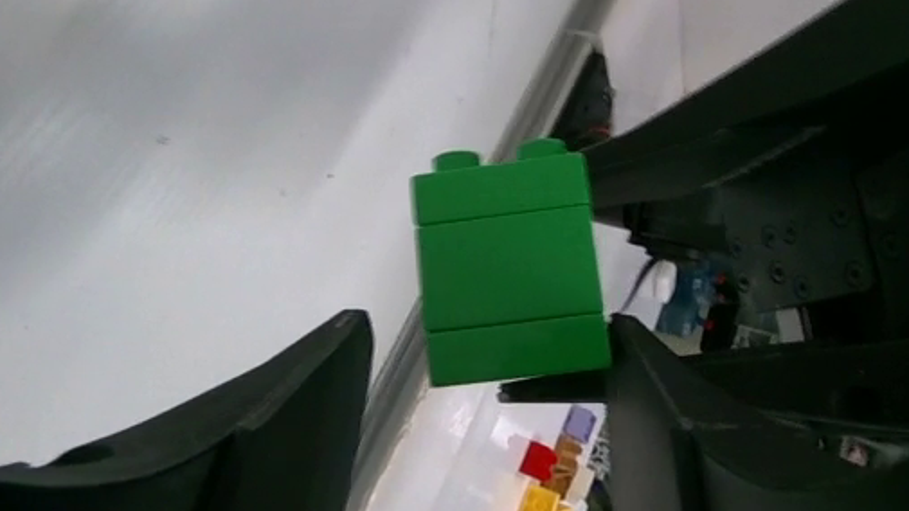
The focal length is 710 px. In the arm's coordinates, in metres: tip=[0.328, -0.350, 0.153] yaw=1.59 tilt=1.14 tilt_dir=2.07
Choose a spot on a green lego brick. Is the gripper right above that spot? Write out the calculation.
Green lego brick: pixel (567, 344)
Where the gripper would land: (66, 209)
Error right in the image ≈ -0.012 m, ignoring height (the point only appears right of the landing spot because of the viewpoint)
Error up in the image ≈ 0.011 m, ignoring height (the point only appears below the landing spot because of the viewpoint)
Image right, in the arm's axes = (cos(yaw), sin(yaw)) = (cos(1.59), sin(1.59)) = (-0.019, 1.000)
Image up, in the arm's axes = (-sin(yaw), cos(yaw)) = (-1.000, -0.019)
Move = error right * image right + error up * image up = -0.012 * (-0.019, 1.000) + 0.011 * (-1.000, -0.019) = (-0.011, -0.012) m
Goal = tip + move = (0.328, -0.350) + (-0.011, -0.012) = (0.317, -0.362) m
Length of the move = sqrt((-0.011)^2 + (-0.012)^2) = 0.016 m
Lined up (within 0.02 m)? 0.016 < 0.02, so yes
